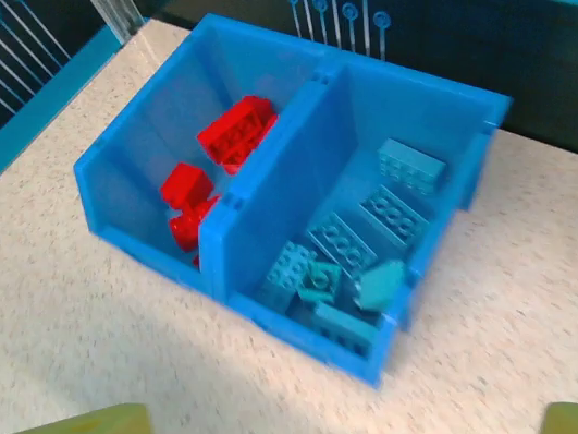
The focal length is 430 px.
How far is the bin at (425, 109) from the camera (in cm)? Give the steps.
Real span ≈ 24.1 cm
Edges: (214, 299), (341, 50)
Apparent span = √((341 − 214)² + (299 − 50)²) = 280 px
Depth = focal length × real span ÷ apparent span = 430 × 24.1 ÷ 280 = 37.0 cm
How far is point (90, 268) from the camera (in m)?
0.450
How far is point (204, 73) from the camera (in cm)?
43.2
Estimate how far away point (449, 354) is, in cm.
36.7
